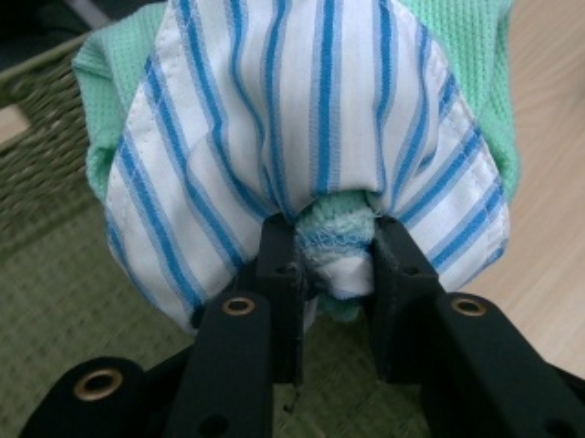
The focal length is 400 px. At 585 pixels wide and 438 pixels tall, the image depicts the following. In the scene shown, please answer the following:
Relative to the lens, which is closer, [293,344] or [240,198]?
[293,344]

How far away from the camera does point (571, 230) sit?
330mm

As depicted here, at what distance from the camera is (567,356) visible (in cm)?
28.5

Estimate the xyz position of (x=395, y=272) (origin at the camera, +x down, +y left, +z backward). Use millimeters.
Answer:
(11, -20, -77)

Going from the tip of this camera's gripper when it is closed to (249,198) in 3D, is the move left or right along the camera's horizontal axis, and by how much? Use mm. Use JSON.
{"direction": "left", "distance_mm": 22}

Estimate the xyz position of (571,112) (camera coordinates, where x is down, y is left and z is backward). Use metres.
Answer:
(-0.106, -0.276, -0.388)

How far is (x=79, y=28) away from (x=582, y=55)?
5.169ft

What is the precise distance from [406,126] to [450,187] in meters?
0.026

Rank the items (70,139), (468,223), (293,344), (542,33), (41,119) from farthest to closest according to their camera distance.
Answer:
1. (542,33)
2. (70,139)
3. (41,119)
4. (468,223)
5. (293,344)

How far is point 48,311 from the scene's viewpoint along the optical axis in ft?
0.970

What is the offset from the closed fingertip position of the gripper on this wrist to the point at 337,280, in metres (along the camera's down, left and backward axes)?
(0.007, 0.000, 0.022)

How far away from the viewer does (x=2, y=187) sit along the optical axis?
306 millimetres

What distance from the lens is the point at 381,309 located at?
0.277 feet

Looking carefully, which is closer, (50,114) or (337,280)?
(337,280)

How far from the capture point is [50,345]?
0.934ft

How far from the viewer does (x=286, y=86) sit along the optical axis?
8.5cm

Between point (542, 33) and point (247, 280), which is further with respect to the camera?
point (542, 33)

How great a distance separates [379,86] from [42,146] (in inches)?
11.89

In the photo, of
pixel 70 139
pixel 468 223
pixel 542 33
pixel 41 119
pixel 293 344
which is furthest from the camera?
pixel 542 33

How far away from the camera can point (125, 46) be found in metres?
0.119

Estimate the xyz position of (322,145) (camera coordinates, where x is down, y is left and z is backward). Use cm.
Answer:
(-1.6, -0.6, -8.6)

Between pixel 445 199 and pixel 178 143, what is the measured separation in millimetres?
73

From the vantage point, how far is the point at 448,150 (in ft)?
0.345

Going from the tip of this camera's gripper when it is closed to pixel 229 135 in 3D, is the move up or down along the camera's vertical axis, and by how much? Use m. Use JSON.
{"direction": "up", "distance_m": 0.028}

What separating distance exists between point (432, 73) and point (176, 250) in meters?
0.080

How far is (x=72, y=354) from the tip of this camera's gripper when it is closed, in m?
0.253

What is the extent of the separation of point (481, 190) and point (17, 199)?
0.348 metres
